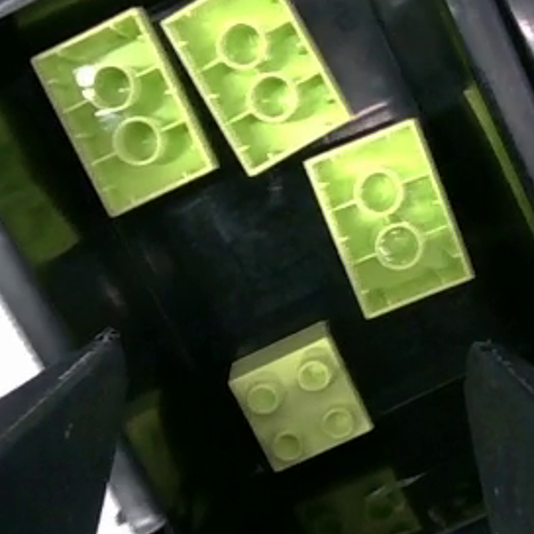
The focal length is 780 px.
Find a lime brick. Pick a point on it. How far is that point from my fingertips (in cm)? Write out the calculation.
Where the fingertips would meet: pixel (291, 360), depth ≈ 14.9 cm
Lime brick: pixel (108, 79), depth ≈ 20.7 cm
Ahead = object depth − fingertip depth = 20.7 − 14.9 = 5.8 cm
Right of the fingertips ≈ -4.9 cm
Down from the fingertips ≈ -6.7 cm
Straight-line distance = √(ahead² + right² + down²) = √(5.8² + (-4.9)² + (-6.7)²) = 10.1 cm
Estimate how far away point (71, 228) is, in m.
0.198
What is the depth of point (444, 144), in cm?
21.8
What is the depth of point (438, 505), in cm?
18.5
